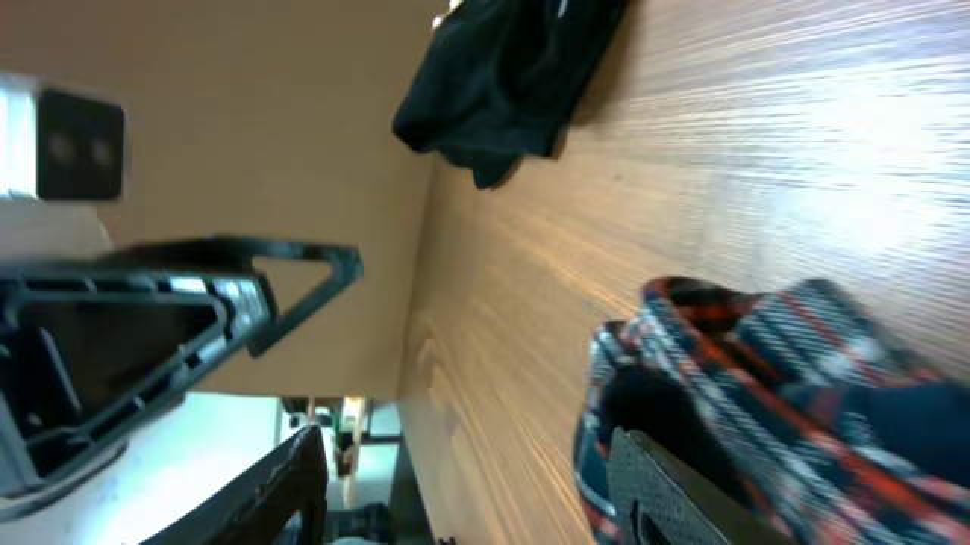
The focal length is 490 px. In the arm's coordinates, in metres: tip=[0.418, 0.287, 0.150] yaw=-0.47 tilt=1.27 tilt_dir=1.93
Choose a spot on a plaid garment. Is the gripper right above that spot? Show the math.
Plaid garment: at (776, 358)
Where the gripper would land: (744, 443)
Offset right in the image ≈ 0.001 m
Offset up in the image ≈ 0.023 m
Image right, in the arm's axes = (cos(yaw), sin(yaw)) = (cos(-0.47), sin(-0.47)) = (0.892, -0.453)
Image up, in the arm's axes = (-sin(yaw), cos(yaw)) = (0.453, 0.892)
Move = offset right × image right + offset up × image up = 0.001 × (0.892, -0.453) + 0.023 × (0.453, 0.892) = (0.011, 0.020) m
Goal = tip + move = (0.418, 0.287) + (0.011, 0.020) = (0.429, 0.307) m
Distance to move = √(0.011² + 0.020²) = 0.023 m
Lined up (within 0.02 m)? 0.023 ≥ 0.02, so no
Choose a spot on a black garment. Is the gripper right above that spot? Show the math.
Black garment: at (517, 50)
Where the gripper would land: (744, 443)
Offset right in the image ≈ -0.179 m
Offset up in the image ≈ 0.266 m
Image right, in the arm's axes = (cos(yaw), sin(yaw)) = (cos(-0.47), sin(-0.47)) = (0.892, -0.453)
Image up, in the arm's axes = (-sin(yaw), cos(yaw)) = (0.453, 0.892)
Move = offset right × image right + offset up × image up = -0.179 × (0.892, -0.453) + 0.266 × (0.453, 0.892) = (-0.039, 0.318) m
Goal = tip + move = (0.418, 0.287) + (-0.039, 0.318) = (0.379, 0.605) m
Distance to move = √((-0.039)² + 0.318²) = 0.320 m
Lined up (within 0.02 m)? 0.320 ≥ 0.02, so no
